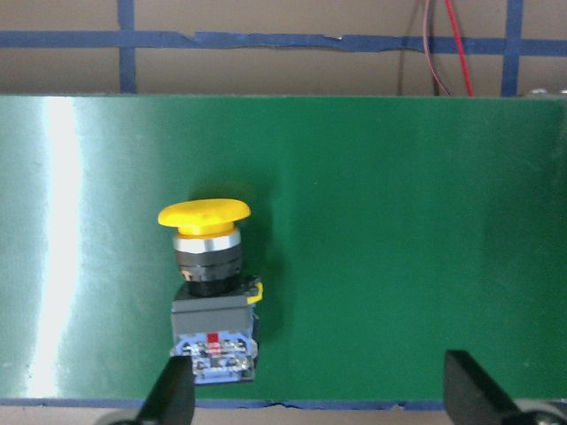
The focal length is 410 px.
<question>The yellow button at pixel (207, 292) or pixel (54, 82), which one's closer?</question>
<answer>the yellow button at pixel (207, 292)</answer>
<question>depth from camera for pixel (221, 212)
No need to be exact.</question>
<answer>176 mm</answer>
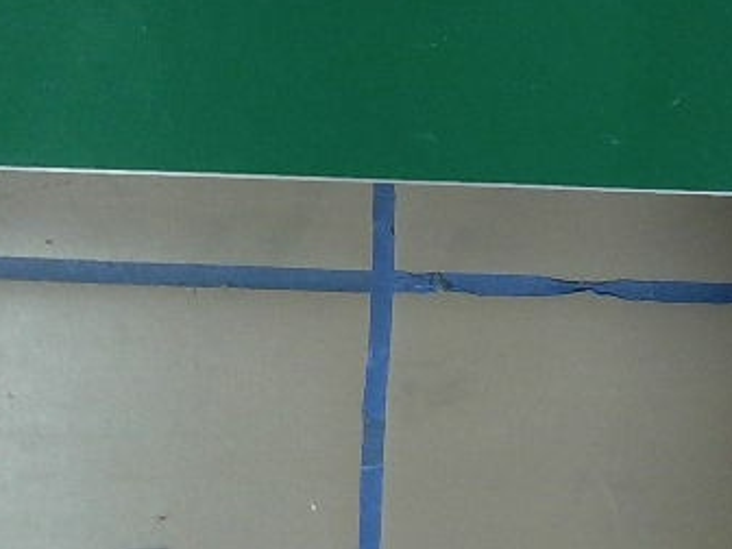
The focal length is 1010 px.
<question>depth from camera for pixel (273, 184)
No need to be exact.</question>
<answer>450 mm</answer>
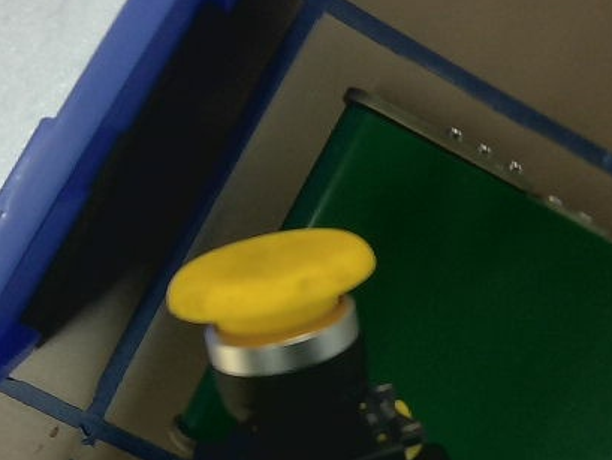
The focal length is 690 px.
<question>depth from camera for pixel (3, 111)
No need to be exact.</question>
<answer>287 mm</answer>
